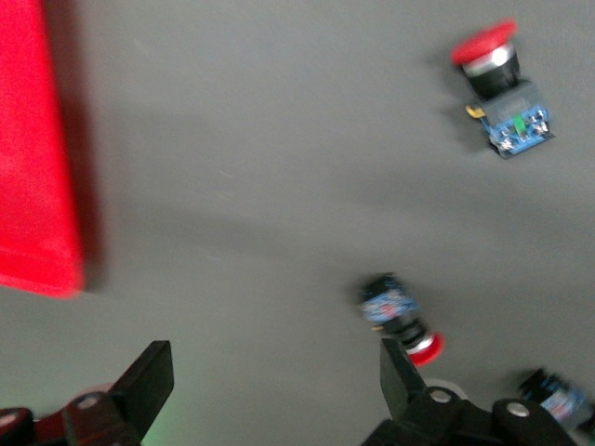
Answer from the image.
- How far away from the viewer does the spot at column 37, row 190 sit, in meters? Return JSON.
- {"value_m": 0.353}
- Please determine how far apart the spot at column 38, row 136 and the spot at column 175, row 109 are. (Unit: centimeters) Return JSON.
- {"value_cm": 14.2}
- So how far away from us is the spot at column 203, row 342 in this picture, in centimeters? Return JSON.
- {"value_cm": 39.8}
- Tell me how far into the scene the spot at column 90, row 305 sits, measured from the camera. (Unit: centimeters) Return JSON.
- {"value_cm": 40.8}
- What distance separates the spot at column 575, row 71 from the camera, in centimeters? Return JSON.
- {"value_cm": 23.6}
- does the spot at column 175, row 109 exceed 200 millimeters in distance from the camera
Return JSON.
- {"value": true}
